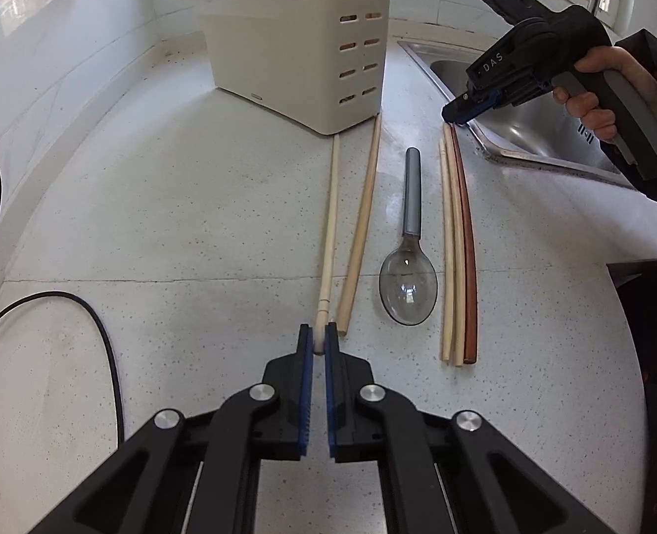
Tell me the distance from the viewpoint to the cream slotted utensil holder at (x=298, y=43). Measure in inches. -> 7.3 inches
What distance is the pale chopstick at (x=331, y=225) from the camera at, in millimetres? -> 191 millimetres
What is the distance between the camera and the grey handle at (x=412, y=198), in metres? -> 0.198 metres
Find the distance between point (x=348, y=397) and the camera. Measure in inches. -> 3.3 inches
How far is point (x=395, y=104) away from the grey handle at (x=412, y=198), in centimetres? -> 15.7 centimetres
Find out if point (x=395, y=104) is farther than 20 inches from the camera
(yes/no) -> no
